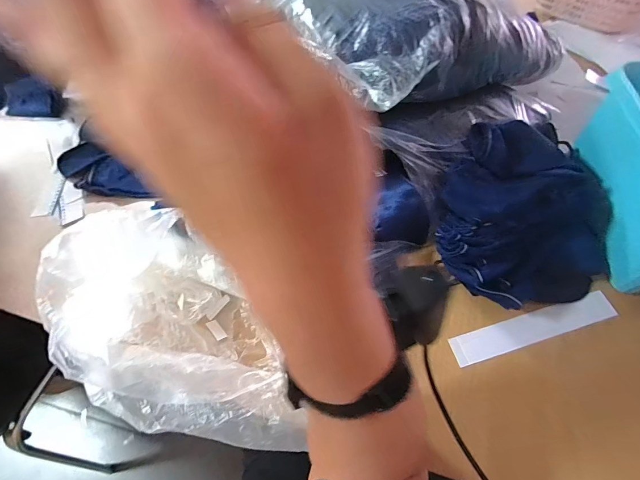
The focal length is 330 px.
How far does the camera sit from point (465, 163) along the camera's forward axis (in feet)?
1.34

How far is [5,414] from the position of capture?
29.81 inches

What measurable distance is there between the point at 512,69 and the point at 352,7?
0.24 meters

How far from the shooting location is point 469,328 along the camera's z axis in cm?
40.0

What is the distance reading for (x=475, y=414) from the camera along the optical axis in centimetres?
35.5

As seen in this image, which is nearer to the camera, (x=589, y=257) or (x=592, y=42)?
(x=589, y=257)

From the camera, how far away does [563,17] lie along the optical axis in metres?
0.66

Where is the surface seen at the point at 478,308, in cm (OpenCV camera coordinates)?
(20.4, 8.9, 41.3)

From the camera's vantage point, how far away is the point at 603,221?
406mm

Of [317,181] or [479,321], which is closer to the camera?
[317,181]

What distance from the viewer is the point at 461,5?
38.9 cm

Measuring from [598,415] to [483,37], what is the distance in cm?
47.0

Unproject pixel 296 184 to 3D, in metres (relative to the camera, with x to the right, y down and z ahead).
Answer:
(-0.007, -0.017, 0.102)

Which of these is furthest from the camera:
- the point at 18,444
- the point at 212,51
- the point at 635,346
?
the point at 18,444

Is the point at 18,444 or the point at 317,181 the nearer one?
the point at 317,181

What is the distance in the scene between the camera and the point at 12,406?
77.1 cm

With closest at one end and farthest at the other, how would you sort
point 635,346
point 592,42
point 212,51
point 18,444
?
point 212,51 < point 635,346 < point 592,42 < point 18,444

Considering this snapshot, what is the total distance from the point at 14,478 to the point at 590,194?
152.3 centimetres

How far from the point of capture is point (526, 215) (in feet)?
1.20

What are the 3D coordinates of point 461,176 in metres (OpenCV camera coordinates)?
(0.179, -0.080, 0.404)

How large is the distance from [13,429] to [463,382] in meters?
0.88

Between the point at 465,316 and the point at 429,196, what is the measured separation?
160 mm

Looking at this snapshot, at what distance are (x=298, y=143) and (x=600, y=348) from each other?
0.47 m
